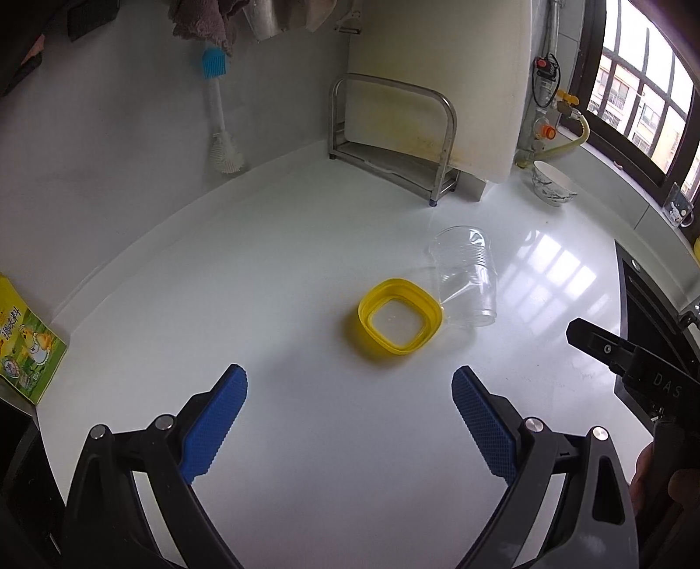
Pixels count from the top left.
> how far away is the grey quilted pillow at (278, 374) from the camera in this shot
No grey quilted pillow in view.
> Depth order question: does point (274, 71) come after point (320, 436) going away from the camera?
Yes.
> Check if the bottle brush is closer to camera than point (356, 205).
Yes.
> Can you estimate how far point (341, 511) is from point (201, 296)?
0.252 m.
